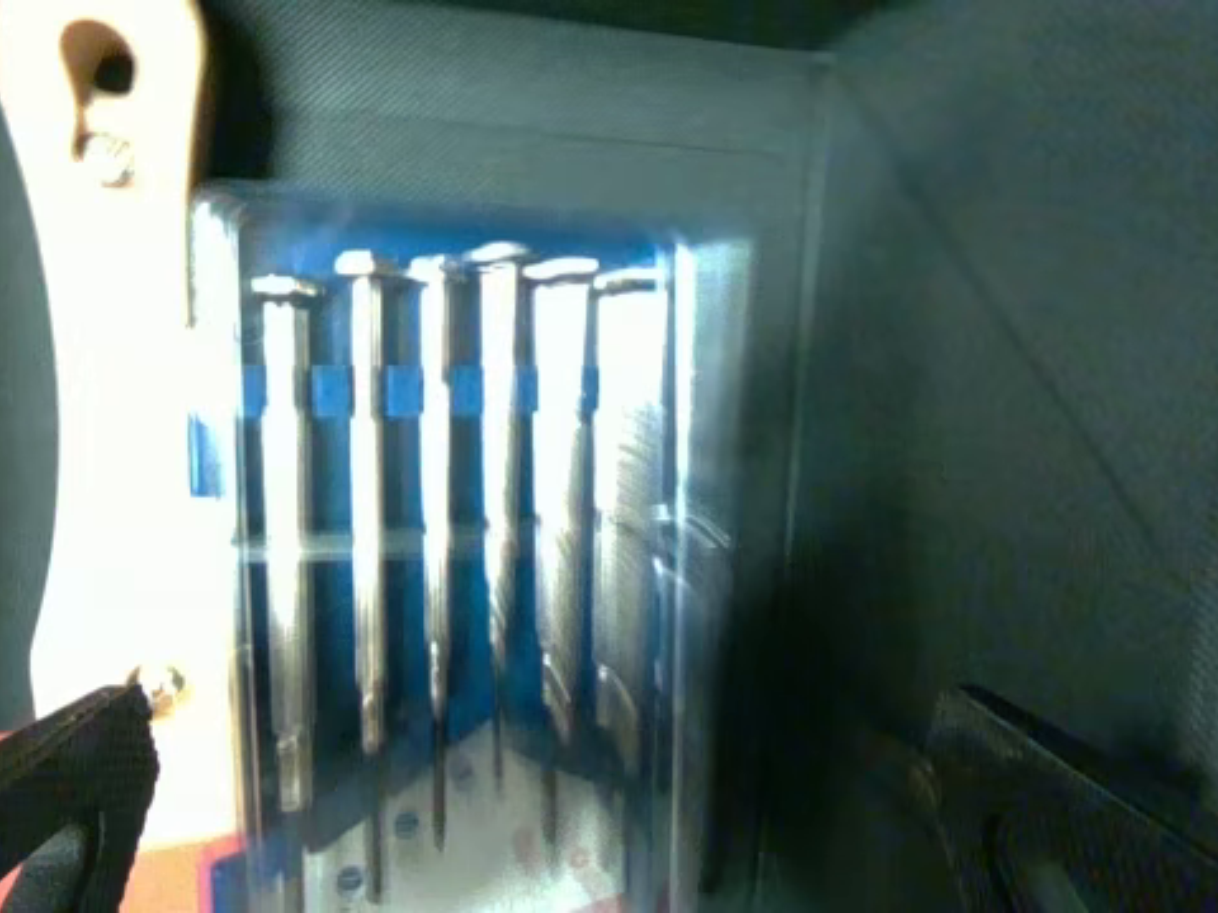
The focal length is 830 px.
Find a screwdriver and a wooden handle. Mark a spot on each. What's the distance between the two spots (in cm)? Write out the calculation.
Screwdriver: at (290, 292), depth ≈ 11.7 cm
Wooden handle: at (92, 59), depth ≈ 10.8 cm
Gap in the image plane ≈ 3.8 cm
Depth gap = 11.7 - 10.8 = 0.9 cm
Straight-line distance = sqrt(gap in the image plane^2 + depth gap^2) = sqrt(3.8^2 + 0.9^2) = 3.9 cm
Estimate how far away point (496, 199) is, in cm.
13.3
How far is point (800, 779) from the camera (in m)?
0.149
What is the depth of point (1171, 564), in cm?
8.5
